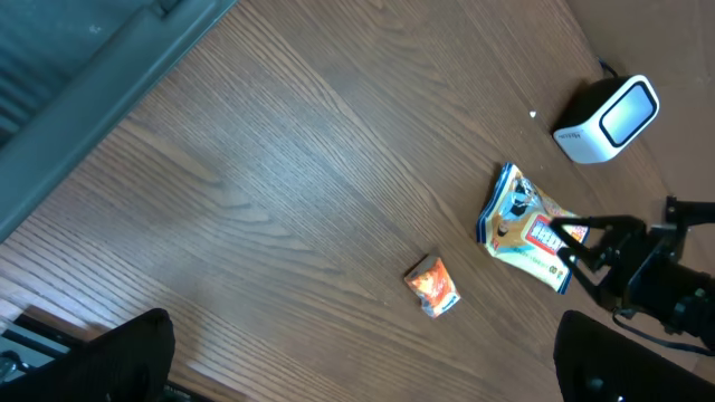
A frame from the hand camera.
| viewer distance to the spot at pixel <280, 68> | 397 mm |
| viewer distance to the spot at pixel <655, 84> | 584 mm |
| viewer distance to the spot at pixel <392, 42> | 447 mm |
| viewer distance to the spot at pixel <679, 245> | 382 mm |
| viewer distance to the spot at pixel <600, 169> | 644 mm |
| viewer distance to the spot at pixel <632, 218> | 369 mm |
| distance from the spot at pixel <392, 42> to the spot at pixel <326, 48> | 87 mm |
